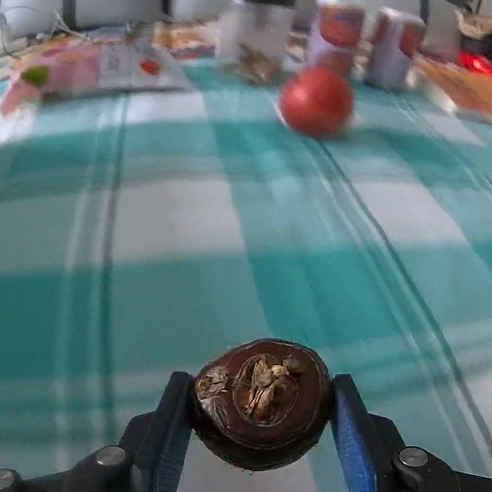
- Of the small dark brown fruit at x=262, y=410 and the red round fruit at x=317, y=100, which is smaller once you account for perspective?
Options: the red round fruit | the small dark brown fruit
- the small dark brown fruit
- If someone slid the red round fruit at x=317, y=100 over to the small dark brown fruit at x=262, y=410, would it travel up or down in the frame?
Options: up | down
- down
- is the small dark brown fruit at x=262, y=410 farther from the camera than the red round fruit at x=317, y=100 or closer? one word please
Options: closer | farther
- closer
